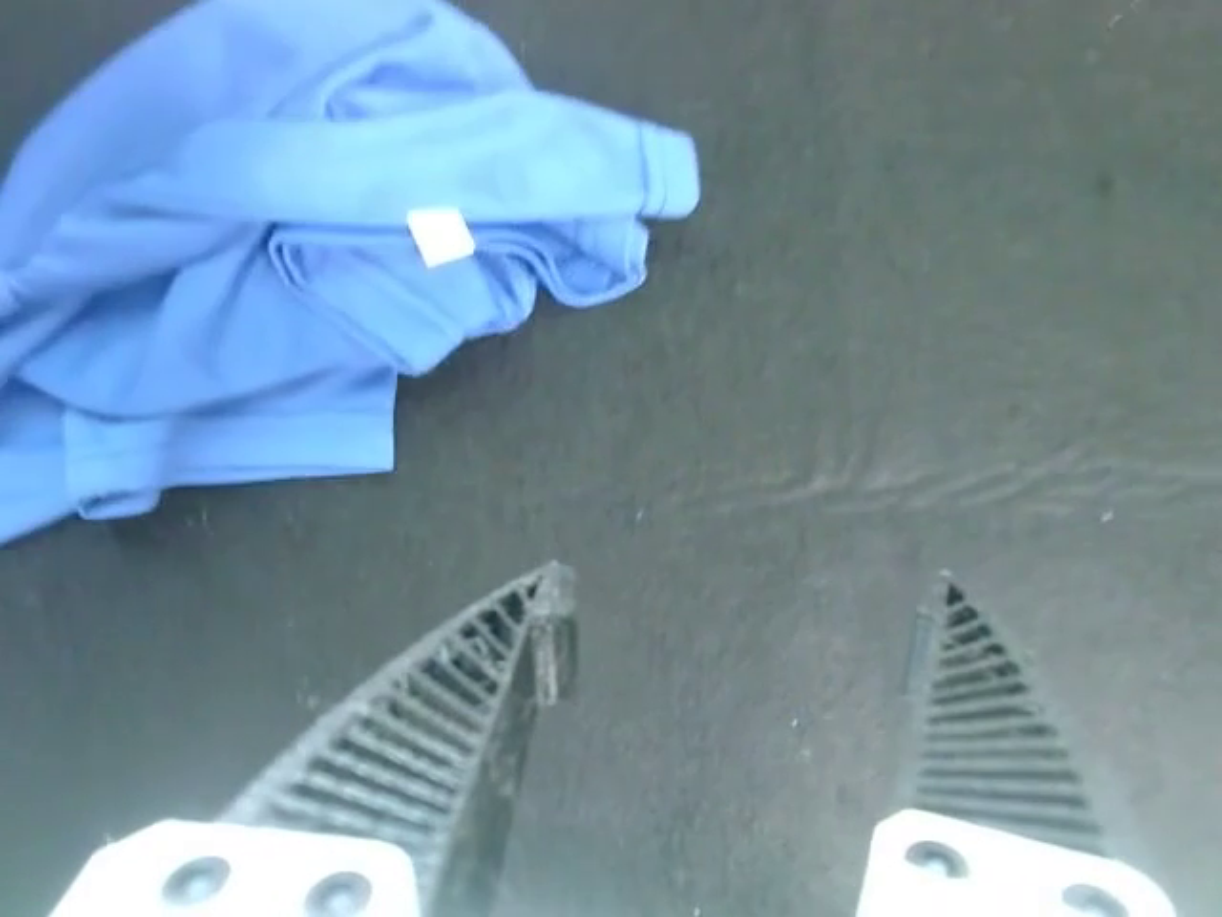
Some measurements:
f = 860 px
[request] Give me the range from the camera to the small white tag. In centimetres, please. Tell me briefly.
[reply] It's about 23.2cm away.
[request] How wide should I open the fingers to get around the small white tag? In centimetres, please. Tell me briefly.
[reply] Around 1.4cm, I'd say.
